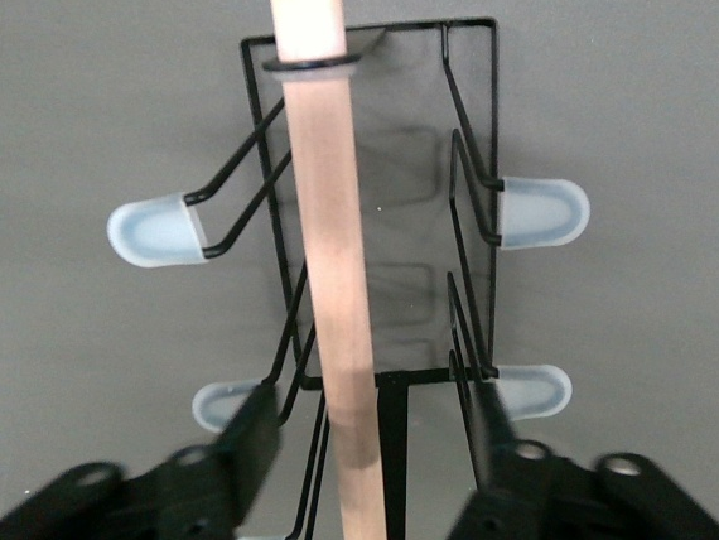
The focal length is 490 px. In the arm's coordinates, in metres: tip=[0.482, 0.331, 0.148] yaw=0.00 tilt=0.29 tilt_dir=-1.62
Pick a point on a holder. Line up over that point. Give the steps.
Holder: at (474, 162)
Going straight down, the gripper lands at: (376, 427)
Gap right in the picture ≈ 0.048 m
Gap up in the picture ≈ 0.058 m
Picture right, in the arm's axes = (cos(yaw), sin(yaw)) = (cos(0.00), sin(0.00)) = (1.000, 0.000)
Picture up, in the arm's axes = (-sin(yaw), cos(yaw)) = (0.000, 1.000)
Move = gap right × picture right + gap up × picture up = 0.048 × (1.000, 0.000) + 0.058 × (0.000, 1.000) = (0.048, 0.058) m
New position = tip + move = (0.482, 0.331) + (0.048, 0.058) = (0.530, 0.389) m
Distance to move = √(0.048² + 0.058²) = 0.075 m
Lined up before moving (within 0.02 m)? 0.075 ≥ 0.02, so no
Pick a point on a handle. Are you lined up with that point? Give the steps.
Handle: at (327, 250)
Going straight down, the gripper lands at: (376, 427)
Gap right in the picture ≈ -0.006 m
Gap up in the picture ≈ 0.076 m
Picture right, in the arm's axes = (cos(yaw), sin(yaw)) = (cos(0.00), sin(0.00)) = (1.000, 0.000)
Picture up, in the arm's axes = (-sin(yaw), cos(yaw)) = (0.000, 1.000)
Move = gap right × picture right + gap up × picture up = -0.006 × (1.000, 0.000) + 0.076 × (0.000, 1.000) = (-0.006, 0.076) m
New position = tip + move = (0.482, 0.331) + (-0.006, 0.076) = (0.476, 0.407) m
Distance to move = √((-0.006)² + 0.076²) = 0.076 m
Lined up (within 0.02 m)? 0.076 ≥ 0.02, so no
